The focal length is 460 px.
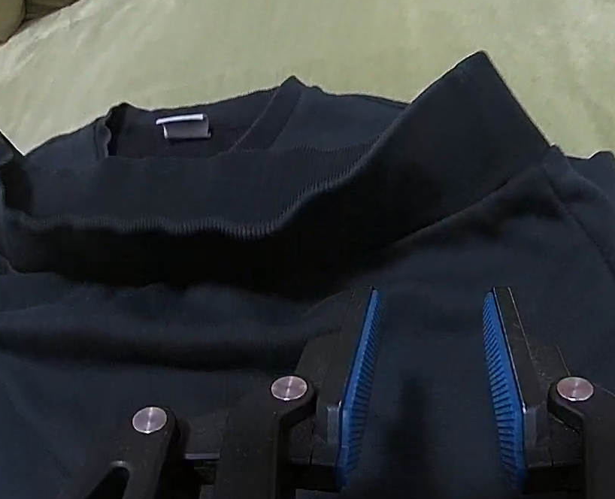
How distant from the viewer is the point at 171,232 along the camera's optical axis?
0.18m

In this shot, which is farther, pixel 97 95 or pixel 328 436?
pixel 97 95

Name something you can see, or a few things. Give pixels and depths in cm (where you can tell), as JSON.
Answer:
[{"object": "grey tag", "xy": [184, 128], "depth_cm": 31.8}, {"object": "dark navy knit sweater", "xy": [243, 274]}]

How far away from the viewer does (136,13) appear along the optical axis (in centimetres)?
51.1

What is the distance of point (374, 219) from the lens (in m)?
0.18

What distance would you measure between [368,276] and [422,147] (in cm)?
5.7

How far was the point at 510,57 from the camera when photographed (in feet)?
0.91

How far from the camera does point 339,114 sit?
274 millimetres

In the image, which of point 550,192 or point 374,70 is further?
point 374,70

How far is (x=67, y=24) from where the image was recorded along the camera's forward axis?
1.945ft

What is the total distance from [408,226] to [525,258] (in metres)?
0.05

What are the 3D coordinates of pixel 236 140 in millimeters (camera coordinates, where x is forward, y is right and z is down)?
(291, -47, -67)

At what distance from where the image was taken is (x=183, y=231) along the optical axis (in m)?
0.18

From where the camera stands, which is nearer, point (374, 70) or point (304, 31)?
point (374, 70)

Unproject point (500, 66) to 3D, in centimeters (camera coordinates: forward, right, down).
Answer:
(27.4, 12.6, -12.3)

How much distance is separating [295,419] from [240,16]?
42.1 cm

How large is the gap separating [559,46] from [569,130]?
0.292 ft

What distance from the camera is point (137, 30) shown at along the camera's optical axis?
475 millimetres
